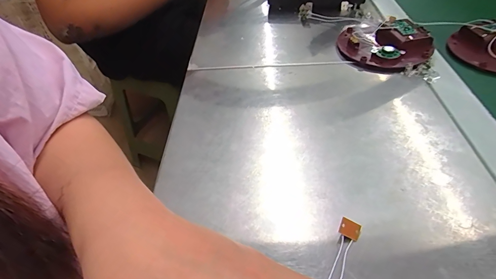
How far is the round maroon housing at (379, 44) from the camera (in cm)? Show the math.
Endpoints: (338, 49), (433, 39)
Actual span ≈ 13.3 cm
Span in pixels = √((433 − 338)² + (49 − 39)²) = 96 px
Focal length ≈ 300 px
Depth = focal length × actual span / span in pixels = 300 × 13.3 / 96 = 41.6 cm
